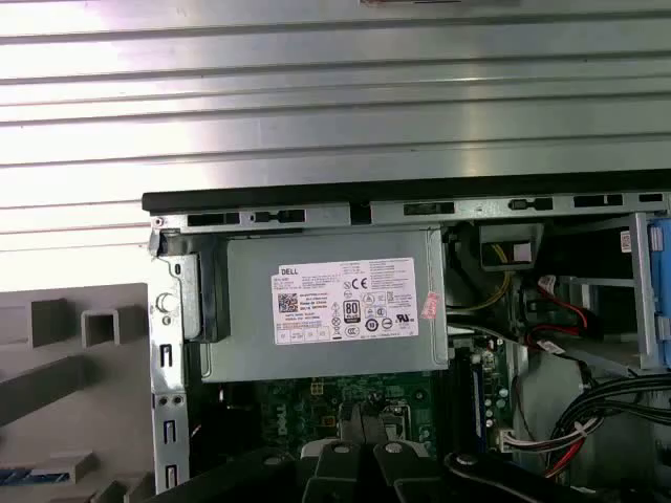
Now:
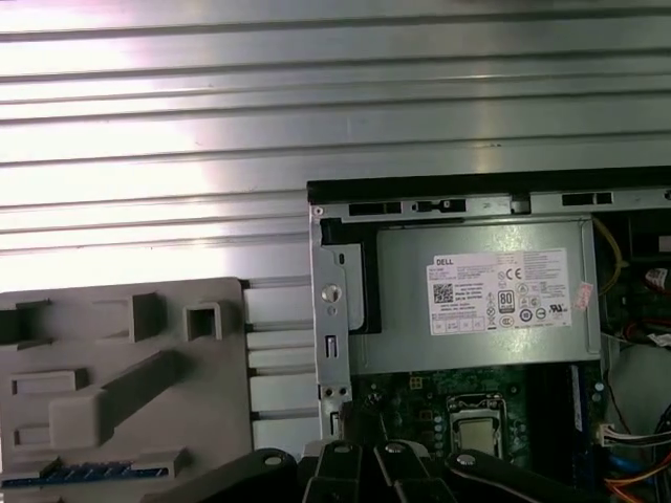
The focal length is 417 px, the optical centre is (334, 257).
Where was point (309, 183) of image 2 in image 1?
[145, 195]
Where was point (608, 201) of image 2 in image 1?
[451, 211]
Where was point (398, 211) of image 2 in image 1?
[237, 221]
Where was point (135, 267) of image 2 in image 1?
[46, 273]
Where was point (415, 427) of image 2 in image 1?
[319, 432]
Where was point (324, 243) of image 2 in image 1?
[161, 254]
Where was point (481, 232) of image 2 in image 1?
[327, 241]
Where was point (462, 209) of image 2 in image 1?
[301, 219]
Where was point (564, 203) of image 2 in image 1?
[406, 213]
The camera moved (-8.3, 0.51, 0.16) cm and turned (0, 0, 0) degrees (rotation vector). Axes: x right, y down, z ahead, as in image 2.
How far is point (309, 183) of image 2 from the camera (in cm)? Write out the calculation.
Match in image 1: (145, 195)
Lens distortion: small
Without the rotation = (145, 195) rotated by (0, 0, 0) degrees = (145, 195)
Shift in x = 145 - 309 = -164 px
Pixels from centre = 145 - 334 = -189 px
Depth = (focal length * move right - pixels from centre * move ahead) / shift = (417 * (-8.3) - (-189) * 0.16) / (-164) = (-3461.1 - (-30.24)) / (-164) = -3430.86 / (-164) = 20.9 cm
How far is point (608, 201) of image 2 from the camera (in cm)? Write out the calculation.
Match in image 1: (451, 211)
Lens distortion: small
Without the rotation = (451, 211) rotated by (0, 0, 0) degrees = (451, 211)
Shift in x = 451 - 608 = -157 px
Pixels from centre = 451 - 334 = 117 px
Depth = (focal length * move right - pixels from centre * move ahead) / shift = (417 * (-8.3) - 117 * 0.16) / (-157) = (-3461.1 - 18.72) / (-157) = -3479.82 / (-157) = 22.2 cm
